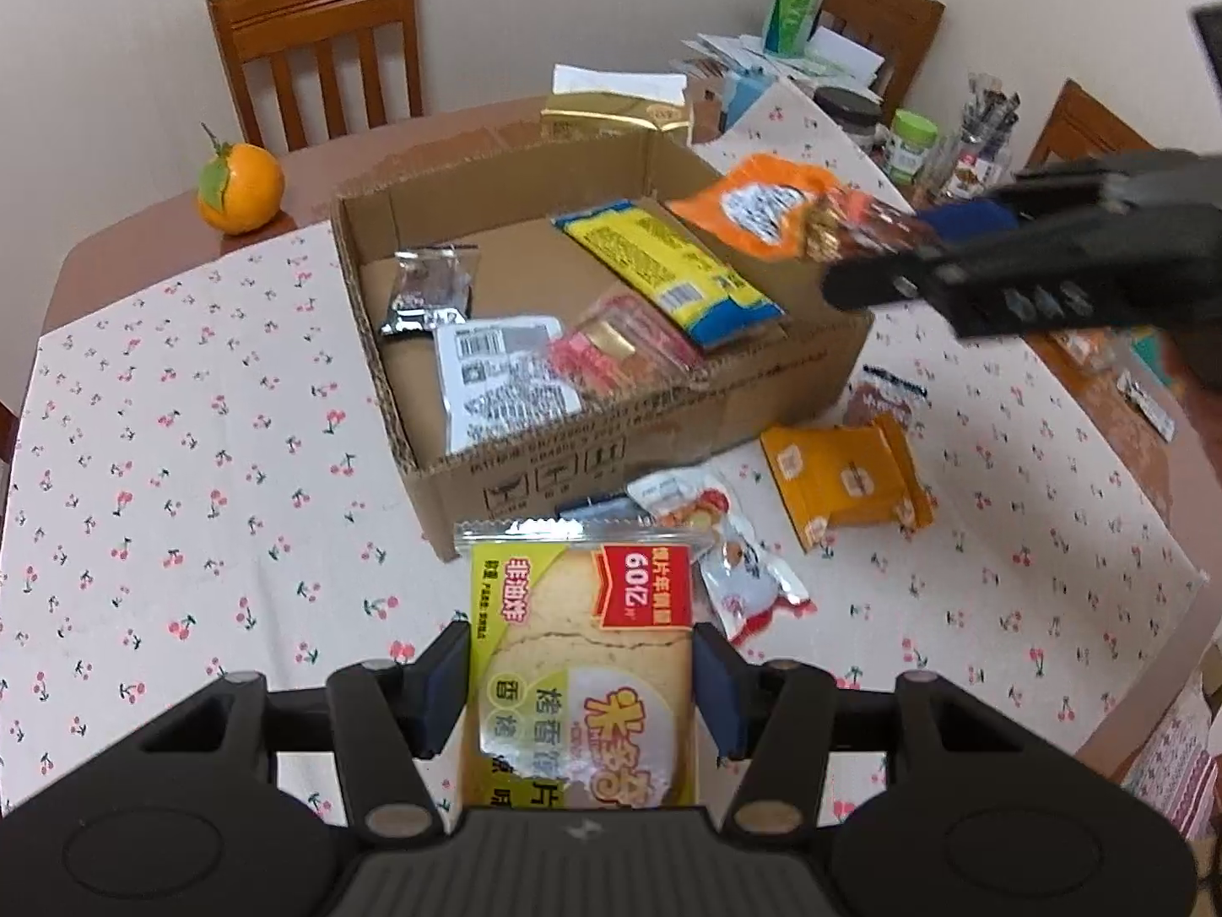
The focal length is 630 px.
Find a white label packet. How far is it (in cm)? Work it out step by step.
Location: (501, 379)
Edges: (440, 390), (559, 373)
Apparent size = √((559 - 440)² + (390 - 373)²) = 120 px
Actual size ≈ 6.6 cm
Depth = focal length × actual size / apparent size = 630 × 6.6 / 120 = 34.6 cm
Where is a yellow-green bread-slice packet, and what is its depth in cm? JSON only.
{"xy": [579, 644], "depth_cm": 14.2}
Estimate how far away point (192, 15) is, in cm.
72.7
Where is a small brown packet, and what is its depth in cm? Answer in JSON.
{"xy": [878, 400], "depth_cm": 36.7}
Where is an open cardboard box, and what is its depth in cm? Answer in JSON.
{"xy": [615, 459], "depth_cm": 29.3}
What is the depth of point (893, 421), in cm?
33.0
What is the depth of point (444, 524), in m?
0.273
